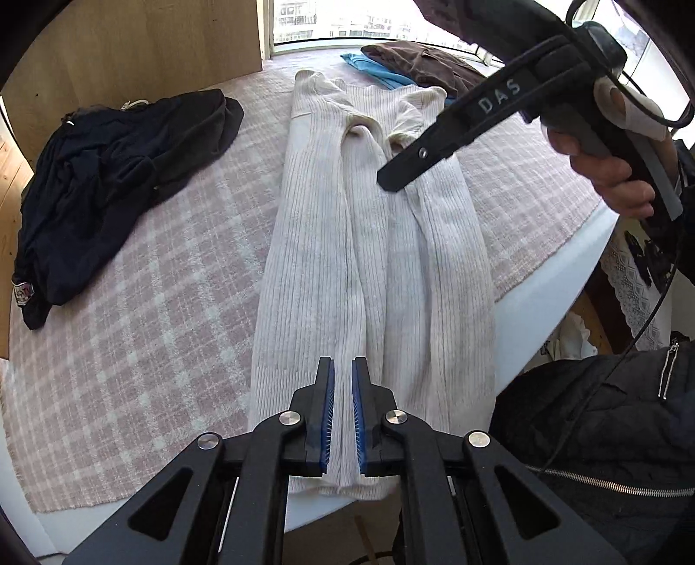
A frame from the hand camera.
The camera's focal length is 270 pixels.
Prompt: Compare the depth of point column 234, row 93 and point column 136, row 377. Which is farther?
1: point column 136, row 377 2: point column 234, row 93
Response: 2

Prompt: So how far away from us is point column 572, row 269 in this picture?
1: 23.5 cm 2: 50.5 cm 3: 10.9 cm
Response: 1

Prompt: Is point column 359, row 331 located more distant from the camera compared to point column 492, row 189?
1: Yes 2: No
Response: 2

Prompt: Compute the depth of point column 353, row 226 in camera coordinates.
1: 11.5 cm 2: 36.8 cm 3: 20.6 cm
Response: 3

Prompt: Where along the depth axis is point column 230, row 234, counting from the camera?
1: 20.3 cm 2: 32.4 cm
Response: 1

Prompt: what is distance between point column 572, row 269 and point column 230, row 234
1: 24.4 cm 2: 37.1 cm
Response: 2

